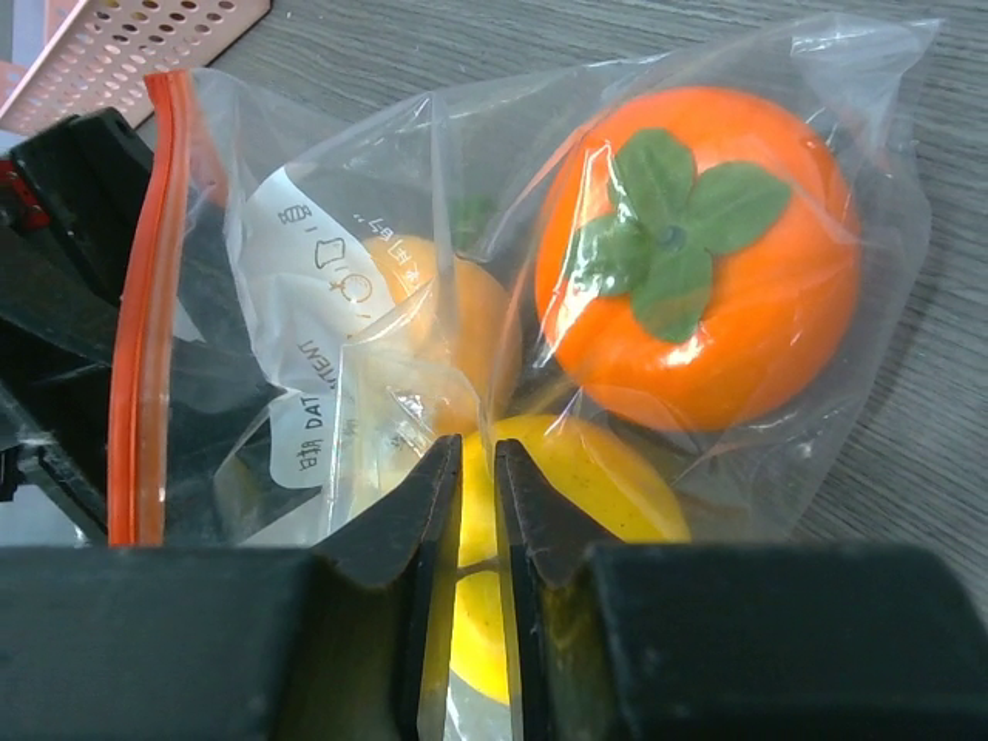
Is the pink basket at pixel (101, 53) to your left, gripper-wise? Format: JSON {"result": true}
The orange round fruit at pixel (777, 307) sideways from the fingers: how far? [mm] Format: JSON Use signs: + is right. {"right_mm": 66}
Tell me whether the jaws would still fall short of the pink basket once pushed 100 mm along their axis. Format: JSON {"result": true}
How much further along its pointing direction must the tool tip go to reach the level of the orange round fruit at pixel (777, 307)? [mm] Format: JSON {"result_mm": 14}
